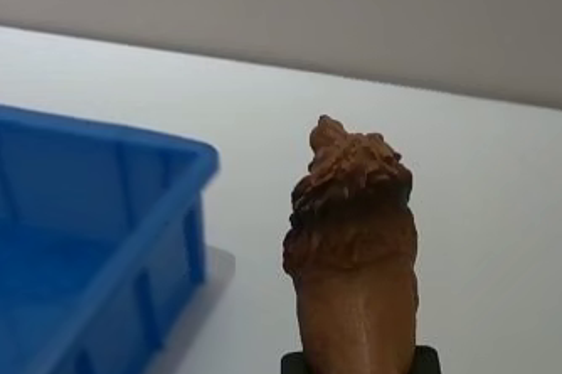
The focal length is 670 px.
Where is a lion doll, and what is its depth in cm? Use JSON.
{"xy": [352, 277], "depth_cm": 16.1}
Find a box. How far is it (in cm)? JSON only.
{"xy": [59, 138], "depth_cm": 32.7}
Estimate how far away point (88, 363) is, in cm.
23.9
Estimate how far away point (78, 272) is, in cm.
34.2
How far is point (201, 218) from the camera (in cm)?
32.3
